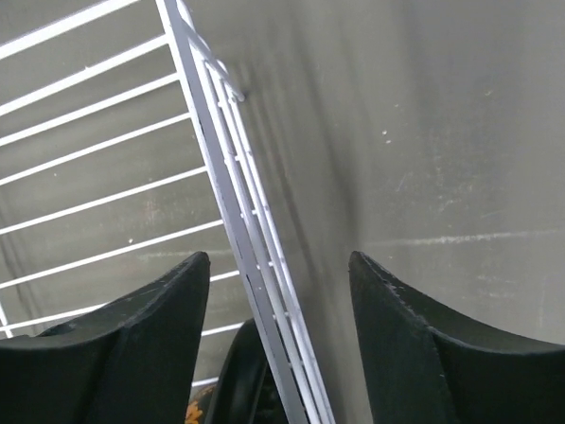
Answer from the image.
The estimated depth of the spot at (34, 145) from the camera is 241 mm.
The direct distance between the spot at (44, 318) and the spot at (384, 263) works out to 238 mm.
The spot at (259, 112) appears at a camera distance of 209 mm.
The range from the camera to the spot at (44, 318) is 263 mm.
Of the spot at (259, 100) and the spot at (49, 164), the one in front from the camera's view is the spot at (259, 100).
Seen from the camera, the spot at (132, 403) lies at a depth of 73 mm.
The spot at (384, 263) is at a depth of 209 mm.
